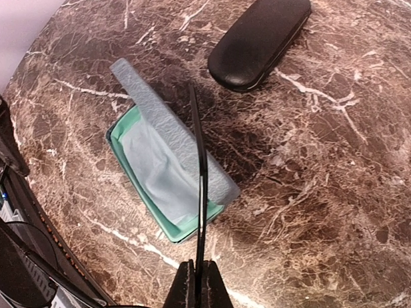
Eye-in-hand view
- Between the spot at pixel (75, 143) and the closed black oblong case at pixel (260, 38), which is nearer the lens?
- the closed black oblong case at pixel (260, 38)
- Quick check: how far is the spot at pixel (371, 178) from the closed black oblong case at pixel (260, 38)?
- 7.1 inches
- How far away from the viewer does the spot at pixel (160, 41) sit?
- 11.6 inches
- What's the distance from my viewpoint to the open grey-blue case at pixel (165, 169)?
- 9.3 inches
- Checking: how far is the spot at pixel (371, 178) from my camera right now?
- 7.2 inches
